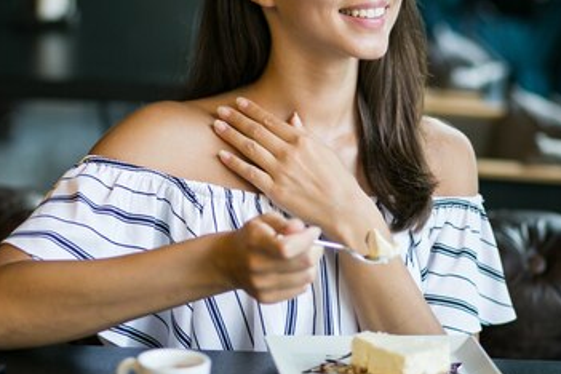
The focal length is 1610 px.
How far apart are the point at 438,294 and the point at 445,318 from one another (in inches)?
1.4

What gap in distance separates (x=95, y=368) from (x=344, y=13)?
577mm

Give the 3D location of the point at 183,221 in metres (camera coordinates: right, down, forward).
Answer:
(-0.13, 0.04, 2.07)

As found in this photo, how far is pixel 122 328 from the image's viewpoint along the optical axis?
210cm

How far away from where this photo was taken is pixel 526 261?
2586 mm

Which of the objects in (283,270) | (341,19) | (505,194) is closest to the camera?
(283,270)

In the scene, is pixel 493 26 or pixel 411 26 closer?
pixel 411 26

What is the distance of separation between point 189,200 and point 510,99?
1818 millimetres

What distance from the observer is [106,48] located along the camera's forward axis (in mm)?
3624

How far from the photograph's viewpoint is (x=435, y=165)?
88.4 inches

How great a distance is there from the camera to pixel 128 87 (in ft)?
10.9

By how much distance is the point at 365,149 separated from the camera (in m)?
2.21

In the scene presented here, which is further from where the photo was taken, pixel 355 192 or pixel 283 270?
pixel 355 192

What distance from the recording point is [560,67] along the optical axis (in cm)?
535

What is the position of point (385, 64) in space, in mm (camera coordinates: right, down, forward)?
(147, -170, 2230)

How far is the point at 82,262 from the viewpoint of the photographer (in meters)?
1.89

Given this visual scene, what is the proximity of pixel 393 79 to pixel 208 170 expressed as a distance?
1.02 ft

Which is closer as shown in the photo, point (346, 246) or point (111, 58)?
point (346, 246)

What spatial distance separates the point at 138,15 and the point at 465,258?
1970 millimetres

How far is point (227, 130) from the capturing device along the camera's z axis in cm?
210

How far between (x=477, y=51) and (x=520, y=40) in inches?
37.4

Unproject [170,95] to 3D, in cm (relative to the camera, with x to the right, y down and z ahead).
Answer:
(-23, -19, 337)

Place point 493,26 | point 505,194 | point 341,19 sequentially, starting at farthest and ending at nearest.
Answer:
1. point 493,26
2. point 505,194
3. point 341,19
